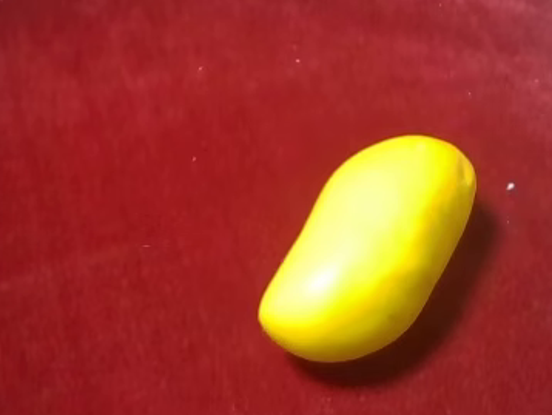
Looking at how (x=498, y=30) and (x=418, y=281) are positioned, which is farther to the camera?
(x=498, y=30)

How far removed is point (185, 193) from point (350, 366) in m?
0.112

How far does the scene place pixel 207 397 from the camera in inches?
14.16

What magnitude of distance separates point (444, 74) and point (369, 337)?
0.165 meters

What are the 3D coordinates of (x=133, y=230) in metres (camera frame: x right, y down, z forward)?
(-0.062, 0.010, 0.408)

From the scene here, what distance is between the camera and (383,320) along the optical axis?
346mm

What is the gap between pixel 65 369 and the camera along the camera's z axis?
36.9cm

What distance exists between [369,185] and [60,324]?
5.39 inches

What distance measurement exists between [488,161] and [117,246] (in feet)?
0.557

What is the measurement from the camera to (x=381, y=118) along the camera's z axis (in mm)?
442

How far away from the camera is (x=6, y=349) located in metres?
0.375

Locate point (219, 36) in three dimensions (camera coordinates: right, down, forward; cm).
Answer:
(-2.8, -8.7, 48.0)

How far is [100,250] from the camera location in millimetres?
402

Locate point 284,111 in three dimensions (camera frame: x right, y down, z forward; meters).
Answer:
(0.004, -0.046, 0.447)

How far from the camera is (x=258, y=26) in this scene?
48.2 cm

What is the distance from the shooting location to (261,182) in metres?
0.422

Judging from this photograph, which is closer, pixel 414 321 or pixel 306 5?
pixel 414 321

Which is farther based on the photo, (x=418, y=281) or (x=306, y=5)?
(x=306, y=5)

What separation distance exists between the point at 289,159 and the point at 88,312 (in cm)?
11.5

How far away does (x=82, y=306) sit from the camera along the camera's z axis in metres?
0.386

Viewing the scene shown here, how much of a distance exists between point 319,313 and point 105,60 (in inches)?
7.86
